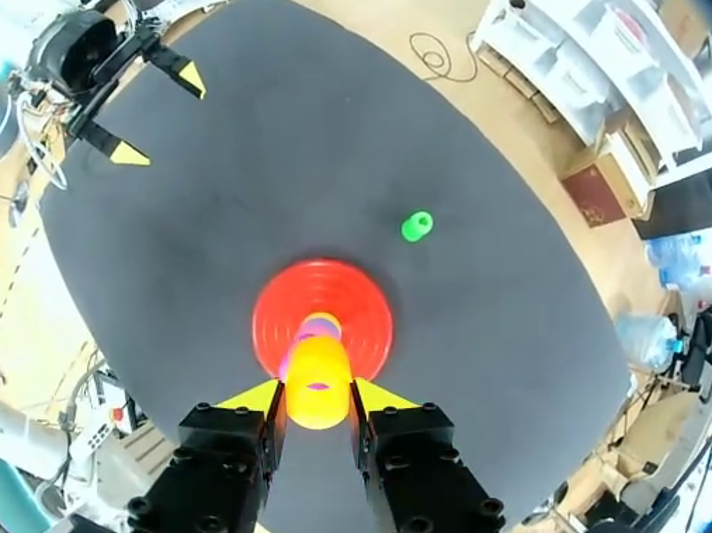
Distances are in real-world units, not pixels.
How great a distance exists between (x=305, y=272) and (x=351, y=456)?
26.5 cm

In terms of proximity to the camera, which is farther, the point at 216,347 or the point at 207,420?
the point at 216,347

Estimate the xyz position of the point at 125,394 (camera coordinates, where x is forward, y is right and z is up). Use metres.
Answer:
(0.706, -0.764, -0.433)

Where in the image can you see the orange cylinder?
(316, 383)

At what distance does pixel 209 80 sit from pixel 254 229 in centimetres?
28.2

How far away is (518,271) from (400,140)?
24.5 centimetres

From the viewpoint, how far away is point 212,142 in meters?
0.37

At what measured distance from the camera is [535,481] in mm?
361

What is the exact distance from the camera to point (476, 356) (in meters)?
0.37

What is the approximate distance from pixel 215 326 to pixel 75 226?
0.35 metres

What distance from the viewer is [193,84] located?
22.1cm

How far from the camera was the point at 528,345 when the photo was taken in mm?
373

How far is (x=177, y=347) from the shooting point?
35.2 centimetres

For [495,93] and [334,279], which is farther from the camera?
[495,93]

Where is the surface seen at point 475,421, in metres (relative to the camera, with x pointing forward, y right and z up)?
(0.364, 0.178, -0.221)

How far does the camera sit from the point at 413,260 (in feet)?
1.23

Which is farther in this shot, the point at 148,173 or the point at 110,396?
the point at 110,396

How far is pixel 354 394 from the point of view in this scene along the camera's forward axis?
10.2 centimetres
